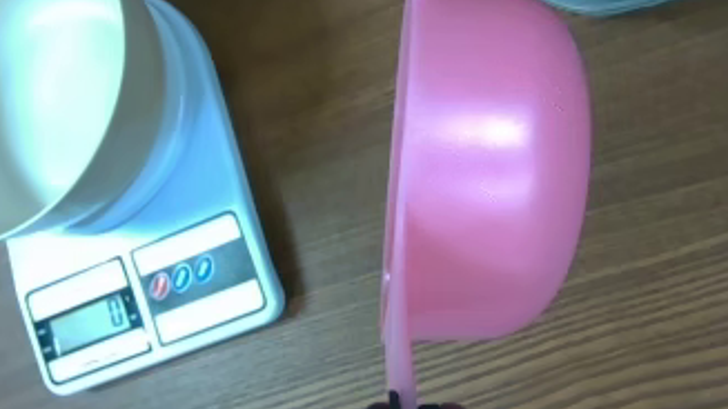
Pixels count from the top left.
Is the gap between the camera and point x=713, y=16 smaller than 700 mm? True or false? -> true
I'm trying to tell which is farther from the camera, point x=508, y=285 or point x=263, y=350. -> I think point x=263, y=350.
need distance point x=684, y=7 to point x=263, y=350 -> Estimated: 281 mm.
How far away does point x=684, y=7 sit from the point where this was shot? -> 340 mm or so.
